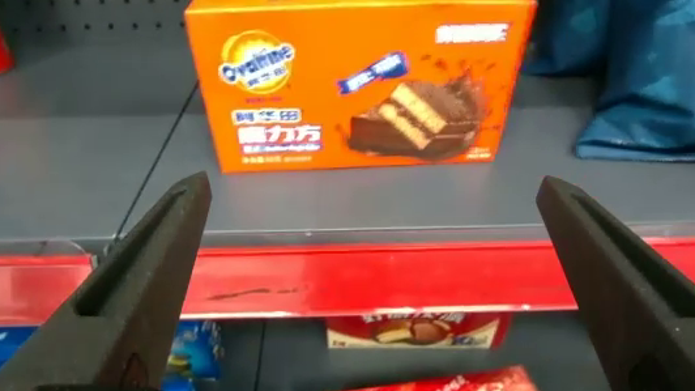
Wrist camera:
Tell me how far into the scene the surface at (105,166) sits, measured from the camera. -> It's about 0.258 meters away.
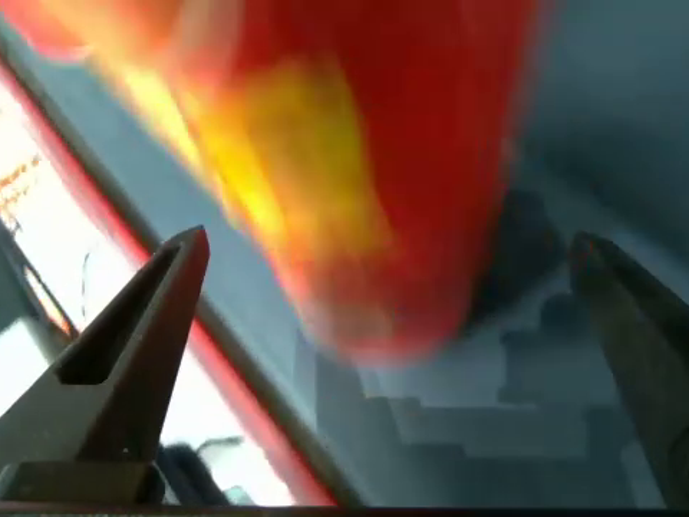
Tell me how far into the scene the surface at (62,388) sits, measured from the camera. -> It's about 0.075 meters away.
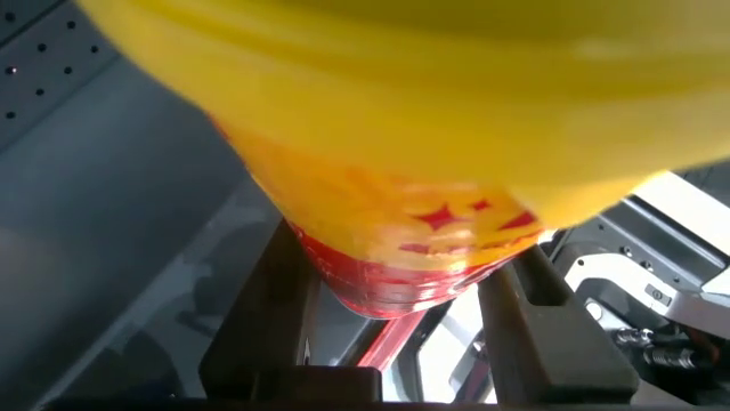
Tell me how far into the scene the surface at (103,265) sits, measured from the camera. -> It's about 0.238 meters away.
